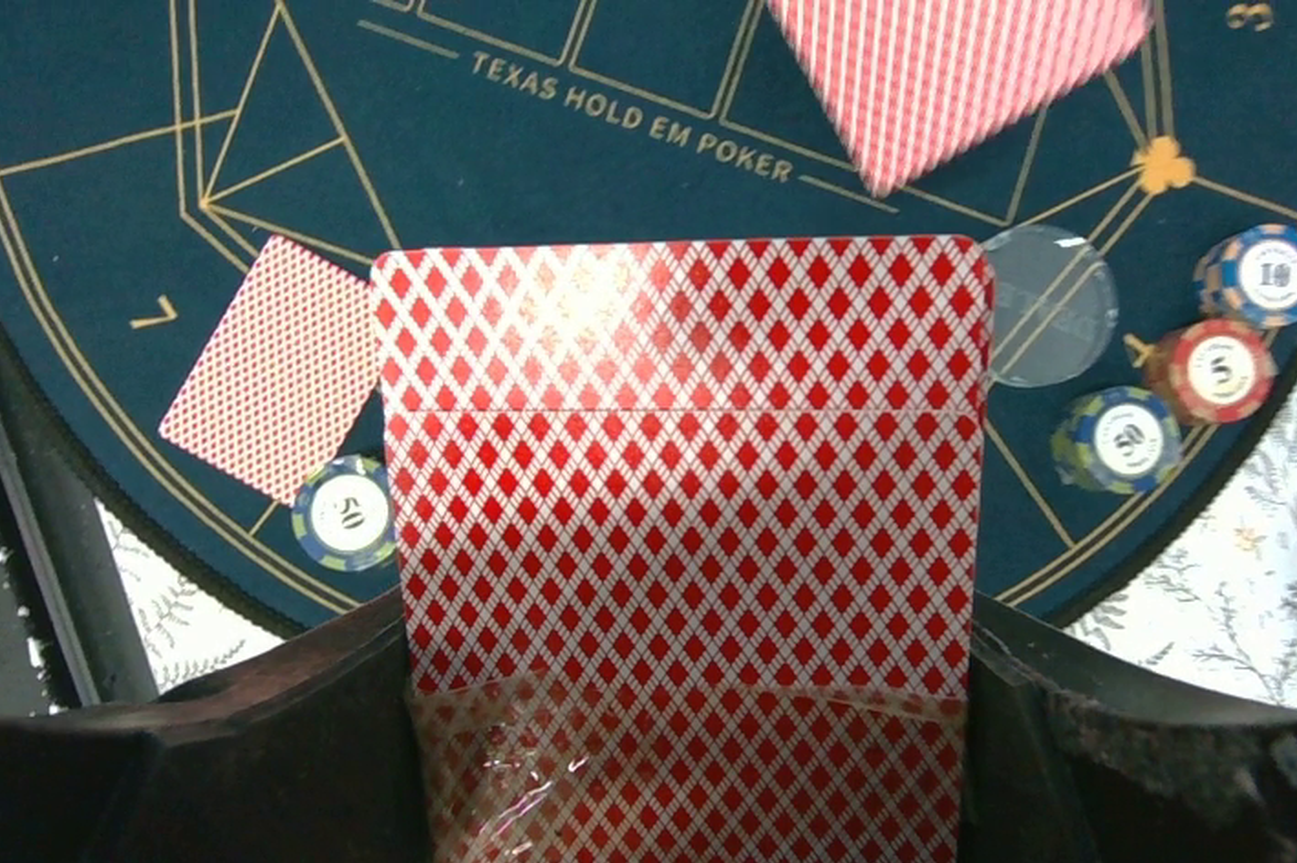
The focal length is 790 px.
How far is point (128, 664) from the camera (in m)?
0.303
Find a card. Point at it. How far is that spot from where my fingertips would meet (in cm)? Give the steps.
Where the fingertips would meet: pixel (683, 545), depth ≈ 14.9 cm
Card: pixel (284, 375), depth ≈ 30.1 cm
Forward = object depth - fingertip depth = 30.1 - 14.9 = 15.2 cm
Right of the fingertips ≈ -15.3 cm
Down from the fingertips ≈ -4.6 cm
Straight-line distance = sqrt(forward^2 + right^2 + down^2) = sqrt(15.2^2 + (-15.3)^2 + (-4.6)^2) = 22.1 cm
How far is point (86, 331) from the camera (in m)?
0.298
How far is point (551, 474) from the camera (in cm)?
8.4
